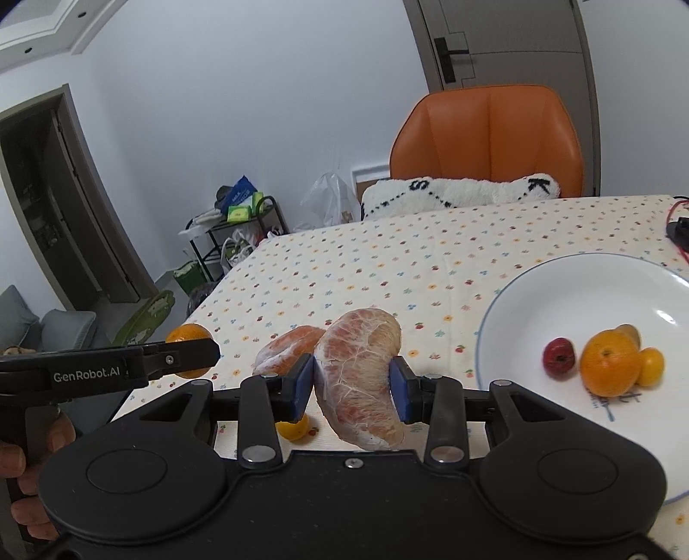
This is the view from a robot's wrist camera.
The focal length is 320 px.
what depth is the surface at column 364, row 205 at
79.1 centimetres
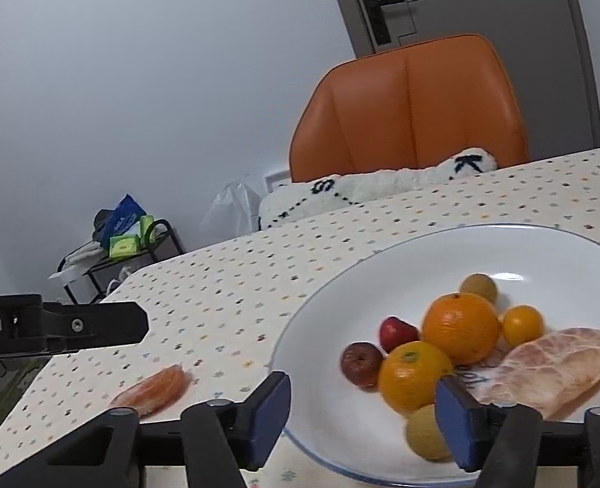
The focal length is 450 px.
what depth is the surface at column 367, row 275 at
31.1 centimetres
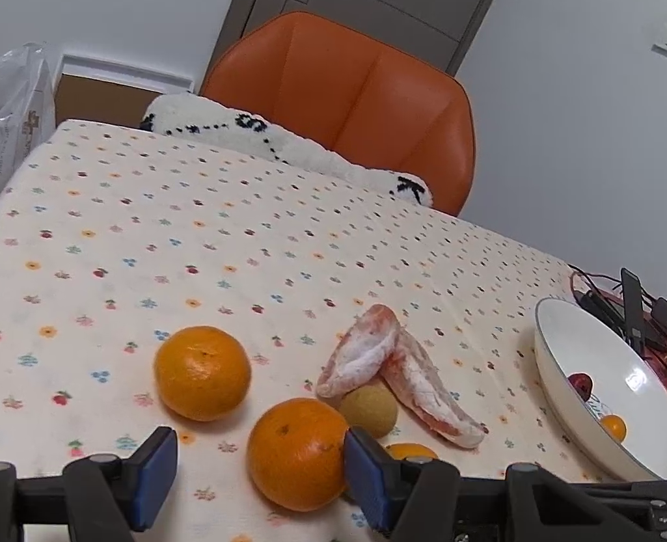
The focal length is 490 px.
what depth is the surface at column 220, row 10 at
142.8 centimetres
